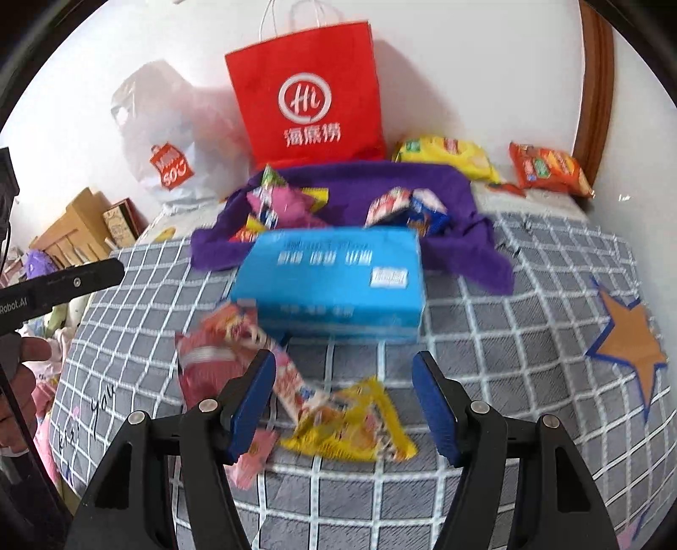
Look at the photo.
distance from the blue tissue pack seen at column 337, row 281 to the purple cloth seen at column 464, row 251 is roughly 13.2 cm
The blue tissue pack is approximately 9.3 cm in width.
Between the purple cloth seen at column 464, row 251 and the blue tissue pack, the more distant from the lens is the purple cloth.
